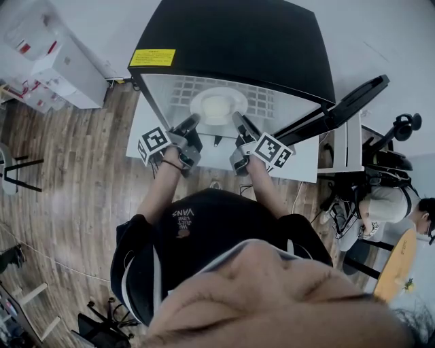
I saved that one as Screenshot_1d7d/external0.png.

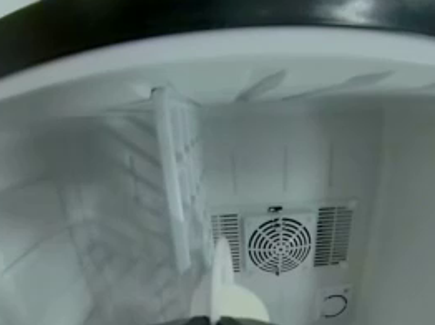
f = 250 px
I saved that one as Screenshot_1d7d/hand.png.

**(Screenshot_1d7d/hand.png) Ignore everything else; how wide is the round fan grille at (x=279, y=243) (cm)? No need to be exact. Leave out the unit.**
8

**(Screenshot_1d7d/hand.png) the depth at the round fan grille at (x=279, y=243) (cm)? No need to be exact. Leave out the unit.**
30

